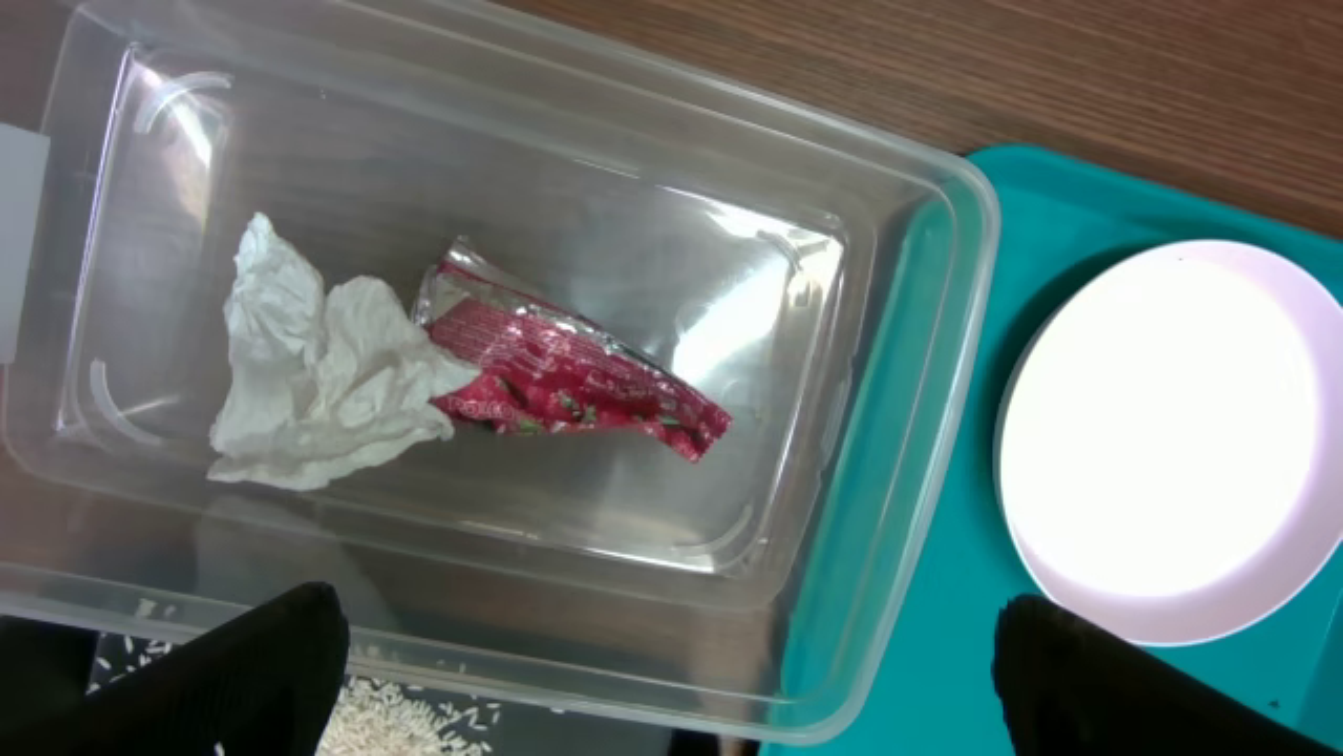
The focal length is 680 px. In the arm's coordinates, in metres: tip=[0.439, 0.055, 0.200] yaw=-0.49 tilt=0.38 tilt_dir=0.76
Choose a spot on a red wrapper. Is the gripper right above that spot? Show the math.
Red wrapper: at (567, 381)
Going straight down, the gripper lands at: (614, 426)
Error right in the picture ≈ -0.018 m
Error up in the picture ≈ 0.017 m
Picture right, in the arm's axes = (cos(yaw), sin(yaw)) = (cos(-0.49), sin(-0.49)) = (0.882, -0.471)
Picture up, in the arm's axes = (-sin(yaw), cos(yaw)) = (0.471, 0.882)
Move = error right × picture right + error up × picture up = -0.018 × (0.882, -0.471) + 0.017 × (0.471, 0.882) = (-0.008, 0.023) m
Goal = tip + move = (0.439, 0.055) + (-0.008, 0.023) = (0.431, 0.078) m
Distance to move = √((-0.008)² + 0.023²) = 0.024 m
Lined up (within 0.02 m)? 0.024 ≥ 0.02, so no
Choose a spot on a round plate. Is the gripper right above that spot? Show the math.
Round plate: at (1167, 454)
Going straight down, the gripper lands at: (614, 426)
Error right in the picture ≈ 0.262 m
Error up in the picture ≈ -0.019 m
Picture right, in the arm's axes = (cos(yaw), sin(yaw)) = (cos(-0.49), sin(-0.49)) = (0.882, -0.471)
Picture up, in the arm's axes = (-sin(yaw), cos(yaw)) = (0.471, 0.882)
Move = error right × picture right + error up × picture up = 0.262 × (0.882, -0.471) + (-0.019) × (0.471, 0.882) = (0.222, -0.140) m
Goal = tip + move = (0.439, 0.055) + (0.222, -0.140) = (0.661, -0.085) m
Distance to move = √(0.222² + (-0.140)²) = 0.262 m
Lined up (within 0.02 m)? 0.262 ≥ 0.02, so no
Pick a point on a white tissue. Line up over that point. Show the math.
White tissue: at (343, 370)
Going straight down, the gripper lands at: (614, 426)
Error right in the picture ≈ -0.096 m
Error up in the picture ≈ 0.023 m
Picture right, in the arm's axes = (cos(yaw), sin(yaw)) = (cos(-0.49), sin(-0.49)) = (0.882, -0.471)
Picture up, in the arm's axes = (-sin(yaw), cos(yaw)) = (0.471, 0.882)
Move = error right × picture right + error up × picture up = -0.096 × (0.882, -0.471) + 0.023 × (0.471, 0.882) = (-0.074, 0.066) m
Goal = tip + move = (0.439, 0.055) + (-0.074, 0.066) = (0.365, 0.121) m
Distance to move = √((-0.074)² + 0.066²) = 0.099 m
Lined up already (within 0.02 m)? 0.099 ≥ 0.02, so no
